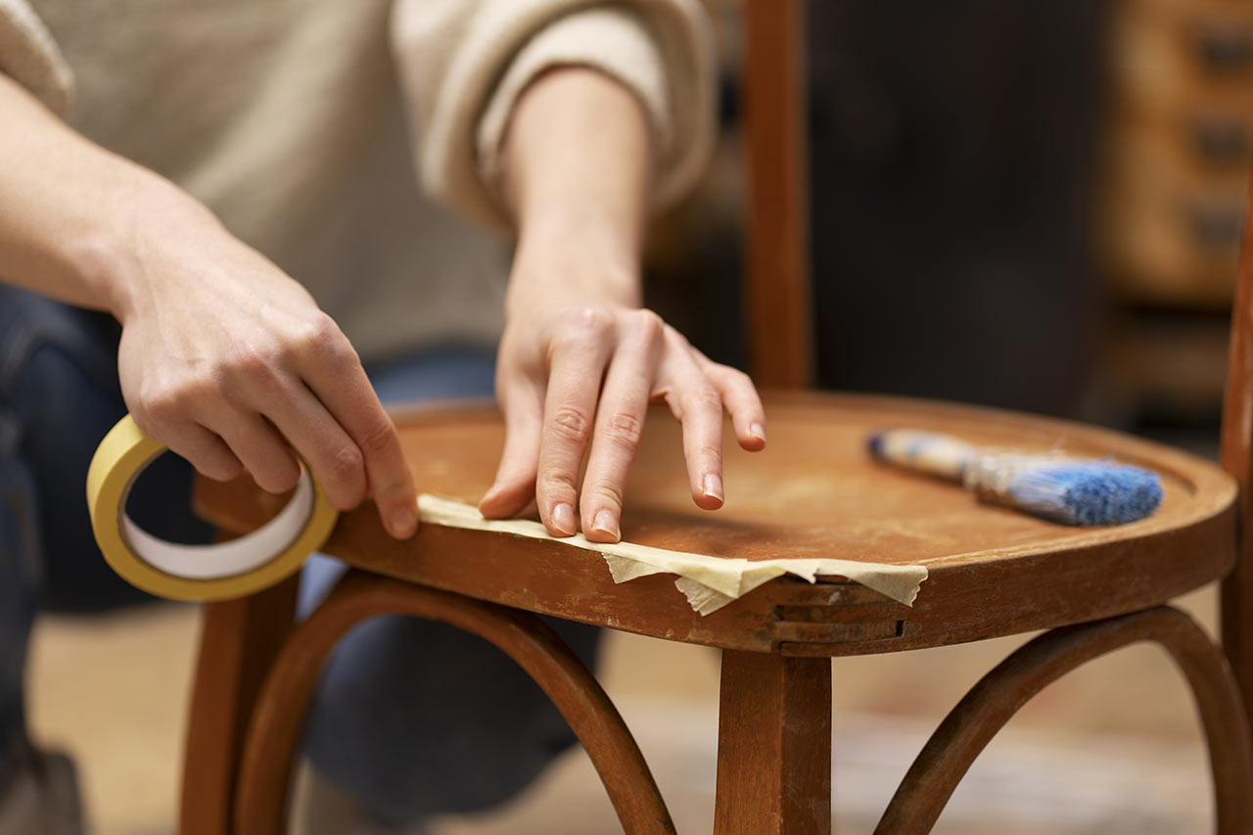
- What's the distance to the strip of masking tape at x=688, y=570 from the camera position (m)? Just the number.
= 0.640
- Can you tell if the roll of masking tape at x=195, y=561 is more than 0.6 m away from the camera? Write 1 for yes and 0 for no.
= 1
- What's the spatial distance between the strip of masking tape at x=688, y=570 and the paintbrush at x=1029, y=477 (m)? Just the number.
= 0.194
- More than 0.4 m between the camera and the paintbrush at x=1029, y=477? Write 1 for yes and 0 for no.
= 1
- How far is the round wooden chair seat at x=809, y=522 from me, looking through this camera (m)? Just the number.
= 0.746
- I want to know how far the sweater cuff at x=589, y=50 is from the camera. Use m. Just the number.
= 0.924
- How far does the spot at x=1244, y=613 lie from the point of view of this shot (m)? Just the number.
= 0.818
